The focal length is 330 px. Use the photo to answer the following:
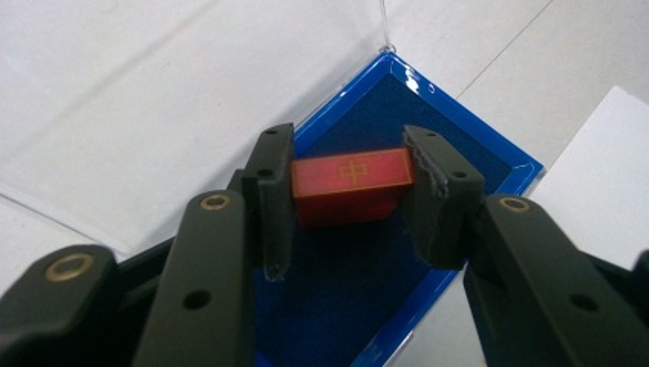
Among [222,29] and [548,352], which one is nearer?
[548,352]

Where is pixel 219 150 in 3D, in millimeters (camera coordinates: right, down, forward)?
(-47, -15, 151)

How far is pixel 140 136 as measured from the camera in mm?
154

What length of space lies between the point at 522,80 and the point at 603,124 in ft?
0.14

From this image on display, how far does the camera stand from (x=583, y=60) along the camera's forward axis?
0.17 m

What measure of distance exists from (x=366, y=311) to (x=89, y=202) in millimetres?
127

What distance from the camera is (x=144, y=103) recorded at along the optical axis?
16.0 cm

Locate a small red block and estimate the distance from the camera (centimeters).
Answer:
[351, 179], 9.8 centimeters

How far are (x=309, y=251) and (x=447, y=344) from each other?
63 mm

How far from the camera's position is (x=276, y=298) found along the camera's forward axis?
0.388 ft

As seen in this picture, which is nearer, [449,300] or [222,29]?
[449,300]

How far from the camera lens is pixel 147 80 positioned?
0.16m

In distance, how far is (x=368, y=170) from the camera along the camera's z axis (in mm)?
99

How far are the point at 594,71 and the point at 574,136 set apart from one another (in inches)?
1.60

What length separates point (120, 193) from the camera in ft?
0.48

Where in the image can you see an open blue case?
(360,291)

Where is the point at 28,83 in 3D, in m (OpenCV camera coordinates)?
(-0.146, -0.049, 0.163)

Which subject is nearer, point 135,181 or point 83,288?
point 83,288

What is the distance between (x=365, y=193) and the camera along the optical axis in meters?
0.10
